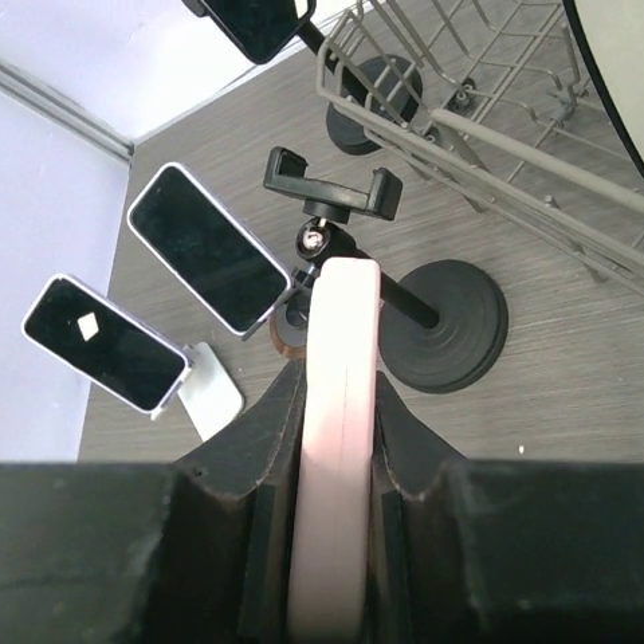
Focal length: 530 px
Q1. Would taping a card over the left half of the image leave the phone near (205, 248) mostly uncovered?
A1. No.

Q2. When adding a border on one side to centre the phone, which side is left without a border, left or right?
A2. Right.

